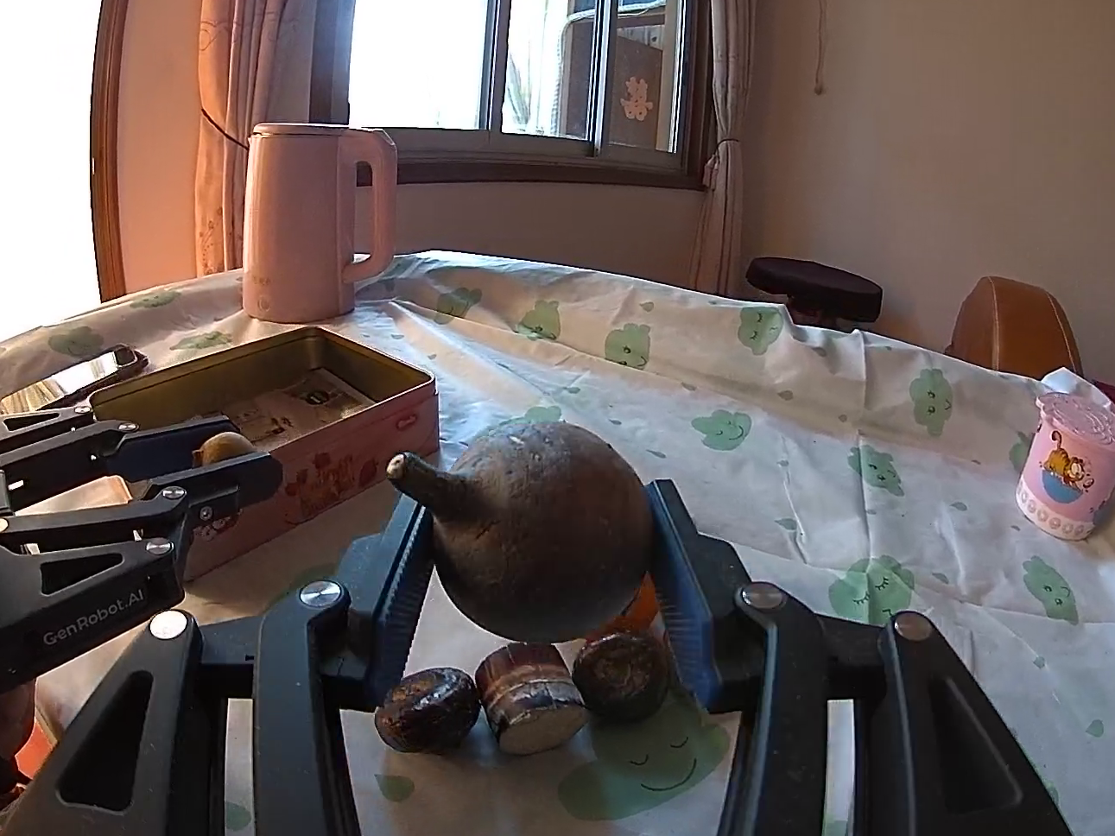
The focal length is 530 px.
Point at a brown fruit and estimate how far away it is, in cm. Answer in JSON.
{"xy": [541, 516], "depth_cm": 9.0}
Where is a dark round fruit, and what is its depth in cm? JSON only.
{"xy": [624, 668], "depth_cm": 16.4}
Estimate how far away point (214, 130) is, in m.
0.91
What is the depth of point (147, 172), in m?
0.89
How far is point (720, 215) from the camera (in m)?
2.30
